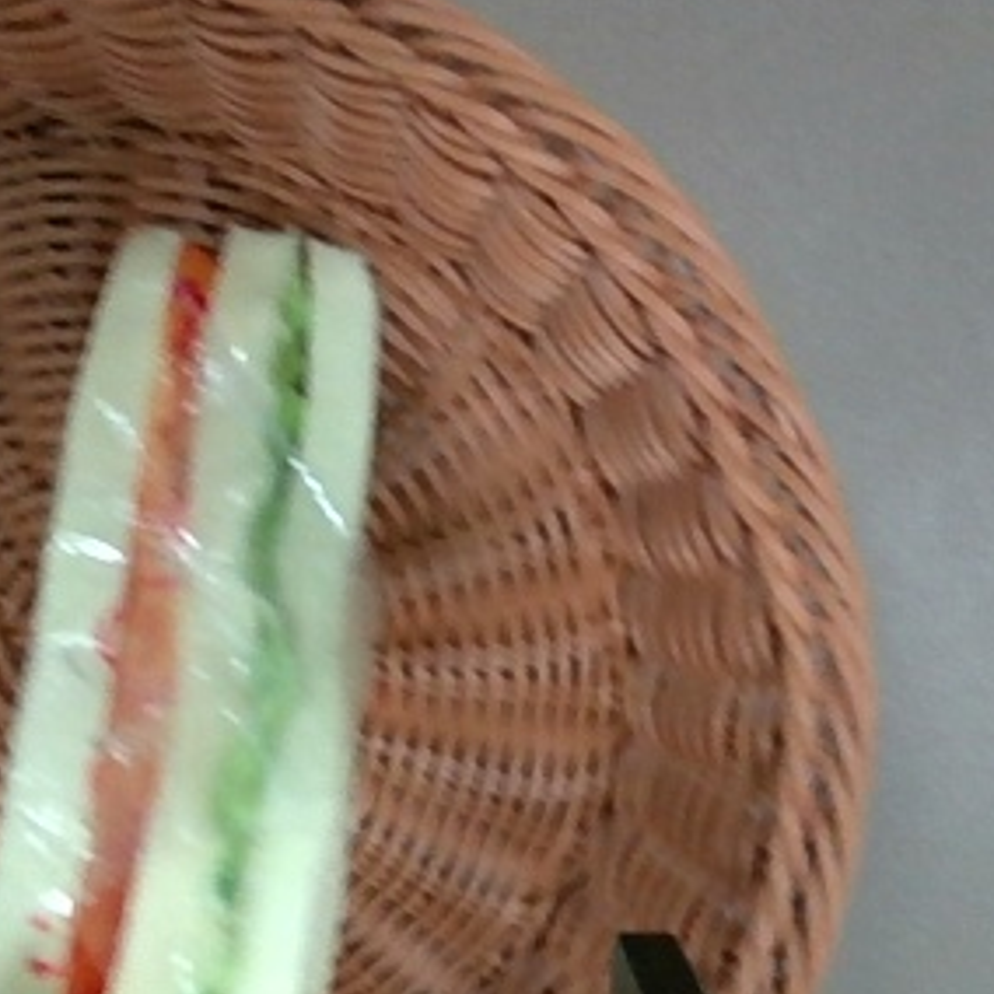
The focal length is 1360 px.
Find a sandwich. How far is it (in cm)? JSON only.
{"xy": [166, 890], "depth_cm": 18.3}
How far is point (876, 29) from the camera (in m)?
0.269
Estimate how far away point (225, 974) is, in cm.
18.1
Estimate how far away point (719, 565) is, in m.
0.241
